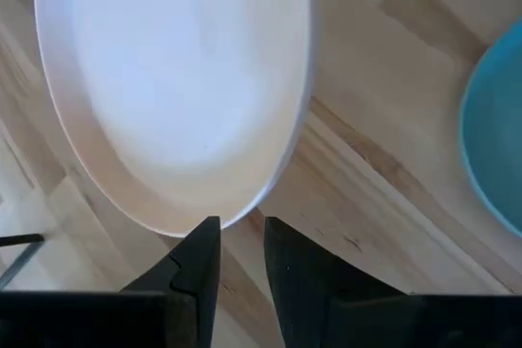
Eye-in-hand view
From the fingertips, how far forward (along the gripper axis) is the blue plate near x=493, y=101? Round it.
12 cm.
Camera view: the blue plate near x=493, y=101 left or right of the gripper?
Right.
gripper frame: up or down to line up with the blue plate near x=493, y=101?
Up.
